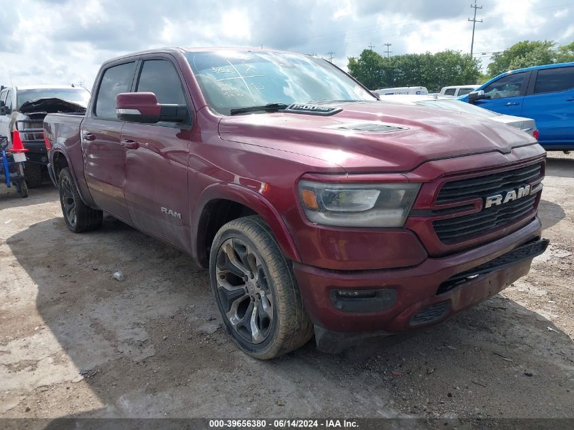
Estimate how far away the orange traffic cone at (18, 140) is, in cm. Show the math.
Opposite edges: (16, 130), (16, 153)
Actual span ≈ 38.3 cm
Span in the image = 153 - 130 = 23 px
Focal length ≈ 450 px
Distance from the camera = focal length * actual span / span in the image = 450 * 38.3 / 23 = 749.3 cm
